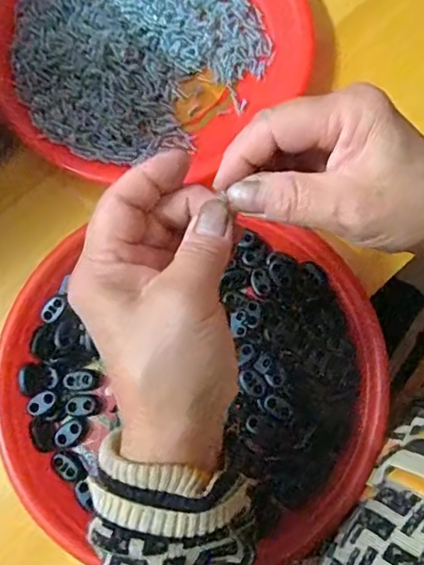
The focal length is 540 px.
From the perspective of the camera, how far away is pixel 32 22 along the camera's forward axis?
0.40 meters

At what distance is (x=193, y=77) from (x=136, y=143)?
0.07 m

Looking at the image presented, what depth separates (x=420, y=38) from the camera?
1.390 ft

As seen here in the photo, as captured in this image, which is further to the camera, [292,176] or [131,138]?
[131,138]

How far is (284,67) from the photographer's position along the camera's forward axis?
1.315ft

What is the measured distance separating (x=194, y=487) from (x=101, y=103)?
275 millimetres

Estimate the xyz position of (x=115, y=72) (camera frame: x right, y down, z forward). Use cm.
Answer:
(-6.5, -14.6, 39.2)

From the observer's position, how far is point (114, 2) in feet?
1.34

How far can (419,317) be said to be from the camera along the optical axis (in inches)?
17.03

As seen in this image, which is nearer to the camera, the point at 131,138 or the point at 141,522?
the point at 141,522

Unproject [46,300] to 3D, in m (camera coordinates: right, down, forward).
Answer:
(-0.105, 0.013, 0.361)

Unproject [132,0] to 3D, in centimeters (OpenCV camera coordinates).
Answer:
(-5.6, -20.6, 41.1)

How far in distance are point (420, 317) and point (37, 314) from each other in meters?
0.29

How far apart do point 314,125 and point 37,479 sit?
25.5 centimetres

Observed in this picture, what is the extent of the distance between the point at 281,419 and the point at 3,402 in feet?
0.56

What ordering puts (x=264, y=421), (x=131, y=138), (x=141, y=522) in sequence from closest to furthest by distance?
(x=141, y=522), (x=264, y=421), (x=131, y=138)

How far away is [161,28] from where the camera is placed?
0.41 m

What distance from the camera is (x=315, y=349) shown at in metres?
0.34

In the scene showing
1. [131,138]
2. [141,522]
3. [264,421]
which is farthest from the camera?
[131,138]

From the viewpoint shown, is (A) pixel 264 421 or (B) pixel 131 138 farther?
(B) pixel 131 138

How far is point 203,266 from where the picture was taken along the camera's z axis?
0.753 ft

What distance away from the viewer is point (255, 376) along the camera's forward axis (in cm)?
34.3

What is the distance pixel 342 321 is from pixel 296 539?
13.7cm
